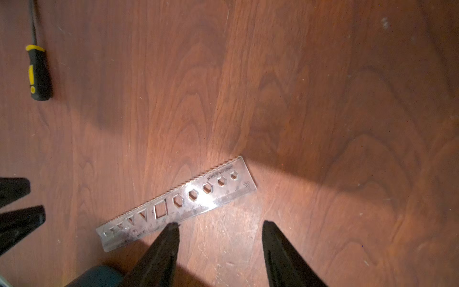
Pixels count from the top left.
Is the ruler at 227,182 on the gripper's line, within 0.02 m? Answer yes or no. yes
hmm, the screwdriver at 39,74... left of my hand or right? left
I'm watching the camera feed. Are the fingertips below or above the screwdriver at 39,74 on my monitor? below
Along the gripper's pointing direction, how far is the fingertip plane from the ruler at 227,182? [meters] 0.051 m
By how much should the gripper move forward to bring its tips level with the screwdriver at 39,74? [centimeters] 14.1 cm
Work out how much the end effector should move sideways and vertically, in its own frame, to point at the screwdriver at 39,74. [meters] left by 0.222 m, up by 0.069 m
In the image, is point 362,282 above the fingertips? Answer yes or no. no
